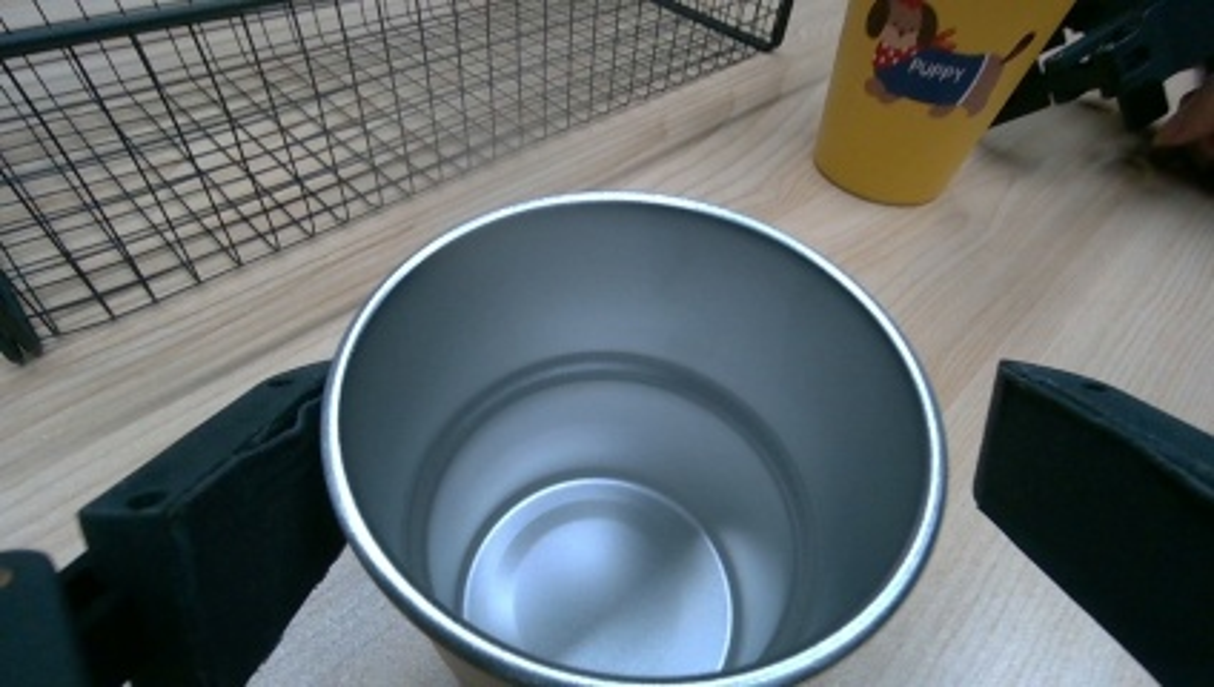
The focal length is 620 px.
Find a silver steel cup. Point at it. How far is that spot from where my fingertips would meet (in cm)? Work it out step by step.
Where the fingertips would meet: pixel (660, 385), depth: about 11.4 cm
Silver steel cup: pixel (631, 459), depth: about 13.6 cm
Forward = object depth - fingertip depth = 13.6 - 11.4 = 2.2 cm
Right of the fingertips: about -0.4 cm
Down from the fingertips: about 1.8 cm
Distance = sqrt(forward^2 + right^2 + down^2) = sqrt(2.2^2 + (-0.4)^2 + 1.8^2) = 2.9 cm
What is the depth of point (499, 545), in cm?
13.1
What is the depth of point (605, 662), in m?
0.12
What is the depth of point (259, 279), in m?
0.20
